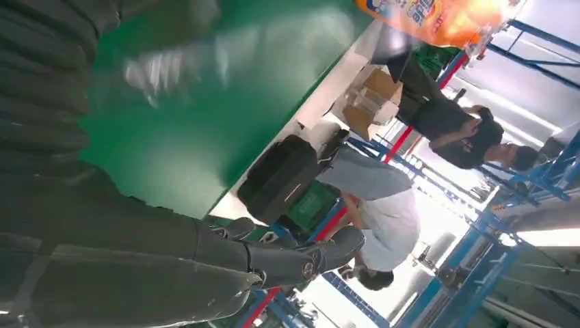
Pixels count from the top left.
**Question:** What's the length of the vector from the surface at (403, 23) to the surface at (467, 162) (millimetres)? Number only.
**Answer:** 2022

**Question:** Who's closer to the camera, the surface at (198, 46) or the surface at (403, 23)?
**Answer:** surface at (198, 46)

**Question:** i need the depth for the surface at (478, 37)
Measure in millimetres. Number only.
**Answer:** 610

**Question:** Is the surface at (98, 74) or is the surface at (467, 162) the farther one from the camera?
**Answer:** surface at (467, 162)

**Question:** Please verify whether the lens is less than 700 mm from the surface at (98, 78).
**Answer:** yes

**Question:** Does the surface at (386, 152) sit beyond the 5000 mm mark from the camera?
**Answer:** no

